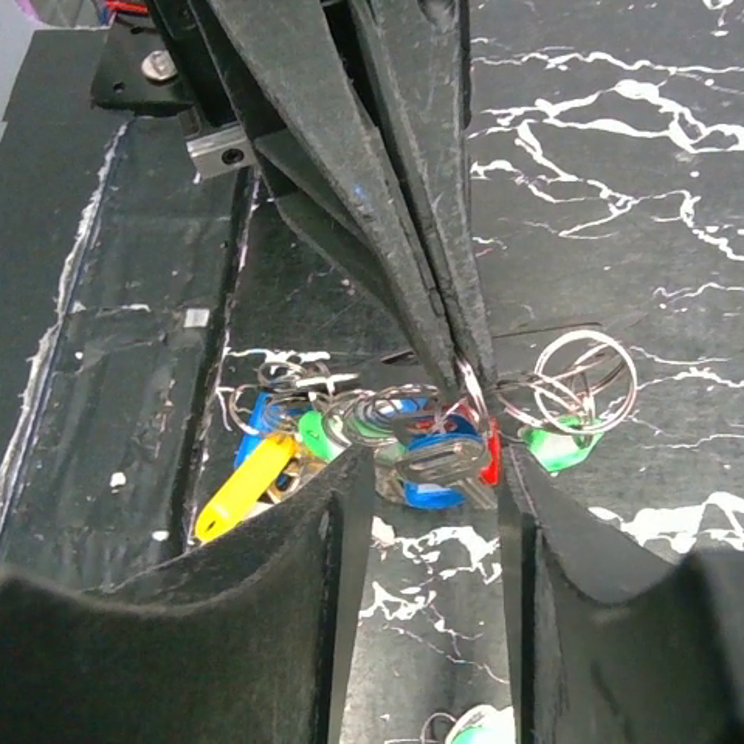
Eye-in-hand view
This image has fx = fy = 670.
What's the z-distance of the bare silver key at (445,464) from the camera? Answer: It's 17.7 centimetres away.
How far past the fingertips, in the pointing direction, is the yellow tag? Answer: 5.7 centimetres or so.
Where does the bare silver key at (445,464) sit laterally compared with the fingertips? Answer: Estimate: 0.2 centimetres right.
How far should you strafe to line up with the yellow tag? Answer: 6.6 centimetres left, approximately.
